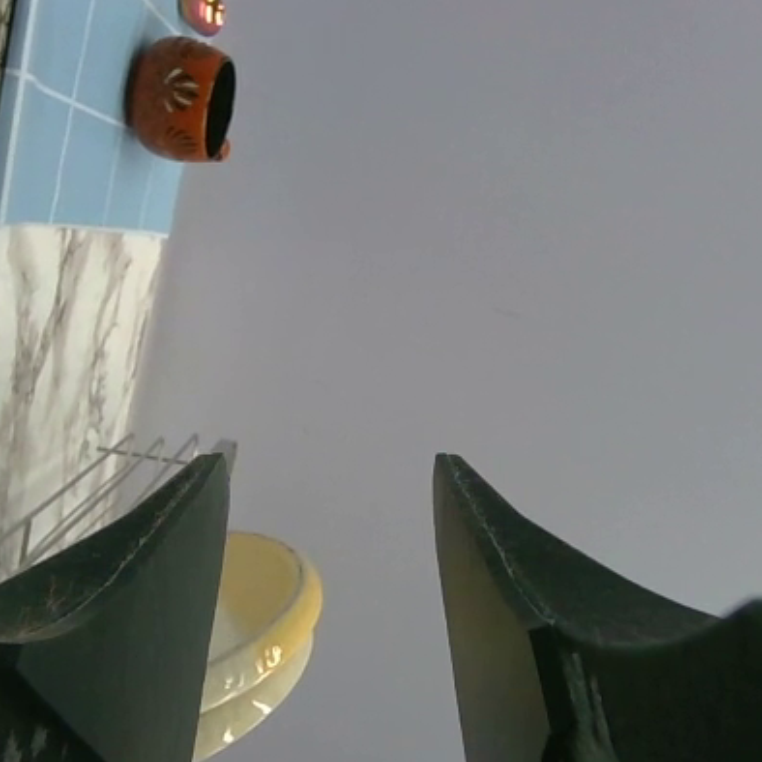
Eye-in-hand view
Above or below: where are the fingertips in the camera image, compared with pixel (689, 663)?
above
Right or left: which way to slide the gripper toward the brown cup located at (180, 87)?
left
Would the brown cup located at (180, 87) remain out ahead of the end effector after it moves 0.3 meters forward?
yes
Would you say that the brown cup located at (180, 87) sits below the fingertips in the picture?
no
